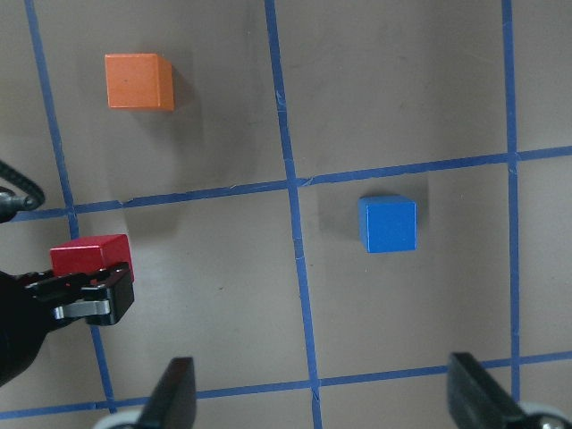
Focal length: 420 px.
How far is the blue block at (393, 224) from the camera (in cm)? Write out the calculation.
Real size ≈ 5.6 cm
Opposite edges: (359, 224), (416, 224)
Size in the image = 416 - 359 = 57 px
Distance = focal length × real size / size in the image = 420 × 5.6 / 57 = 41.3 cm
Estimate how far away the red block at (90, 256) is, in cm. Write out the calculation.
Real size ≈ 7.0 cm
Opposite edges: (50, 256), (130, 256)
Size in the image = 130 - 50 = 80 px
Distance = focal length × real size / size in the image = 420 × 7.0 / 80 = 36.8 cm
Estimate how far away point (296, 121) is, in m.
0.439
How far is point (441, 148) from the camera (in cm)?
44.3
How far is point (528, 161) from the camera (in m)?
0.445
